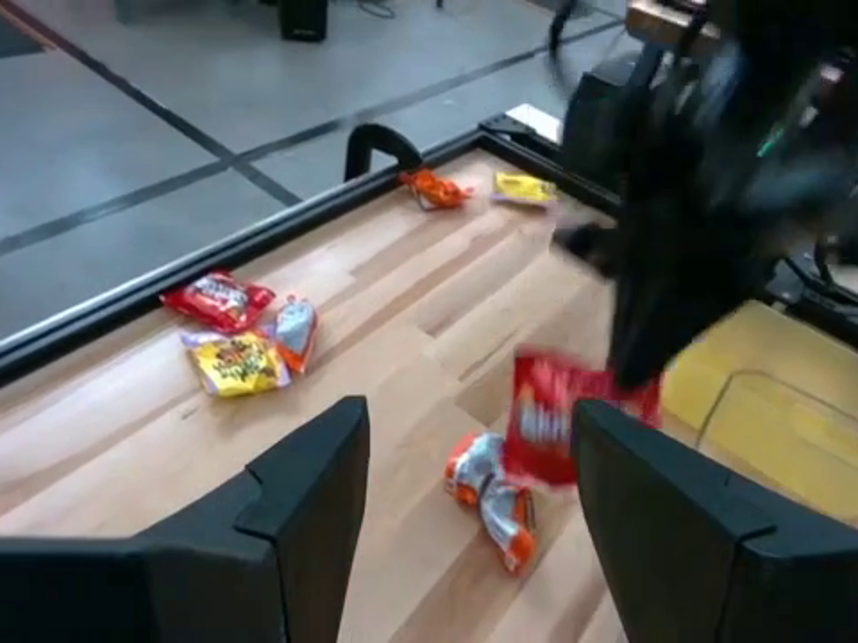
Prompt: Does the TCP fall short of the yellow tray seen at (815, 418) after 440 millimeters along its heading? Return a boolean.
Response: False

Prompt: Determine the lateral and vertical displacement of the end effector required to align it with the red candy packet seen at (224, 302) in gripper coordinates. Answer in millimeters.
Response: 177 to the left, 90 down

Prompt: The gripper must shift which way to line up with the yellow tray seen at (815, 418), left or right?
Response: right

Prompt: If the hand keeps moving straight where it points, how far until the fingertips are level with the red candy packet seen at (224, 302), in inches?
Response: 14.3

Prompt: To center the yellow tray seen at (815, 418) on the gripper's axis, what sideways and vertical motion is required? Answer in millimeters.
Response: 265 to the right, 144 down

